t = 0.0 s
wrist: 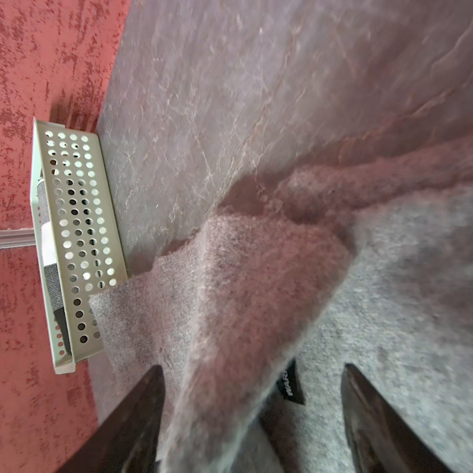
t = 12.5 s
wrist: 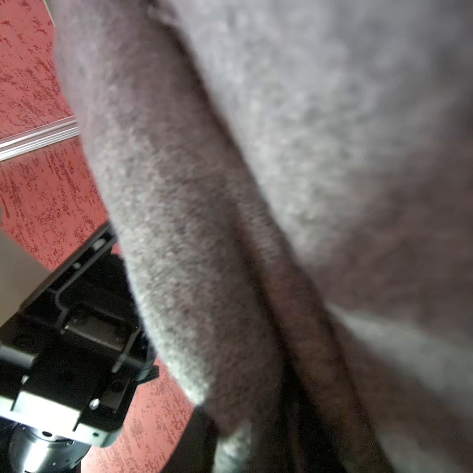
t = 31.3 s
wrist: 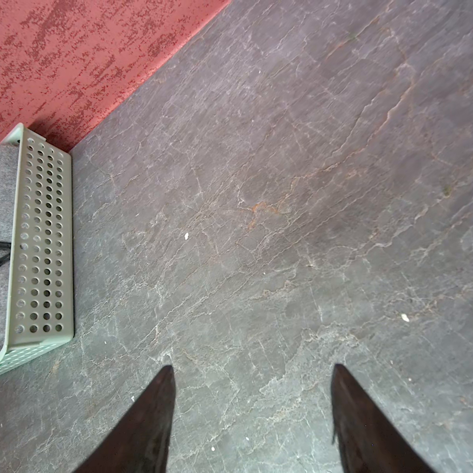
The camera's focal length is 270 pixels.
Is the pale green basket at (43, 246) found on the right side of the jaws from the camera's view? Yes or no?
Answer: no
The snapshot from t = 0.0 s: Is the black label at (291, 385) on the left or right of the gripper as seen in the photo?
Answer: right
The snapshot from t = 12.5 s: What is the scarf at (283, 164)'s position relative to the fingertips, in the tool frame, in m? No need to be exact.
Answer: right: 0.01 m; up: 0.08 m; back: 0.01 m
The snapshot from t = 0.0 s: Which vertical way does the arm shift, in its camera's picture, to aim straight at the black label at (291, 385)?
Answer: down
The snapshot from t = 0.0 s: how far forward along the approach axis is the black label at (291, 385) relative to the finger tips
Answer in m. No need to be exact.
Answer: ~0.05 m
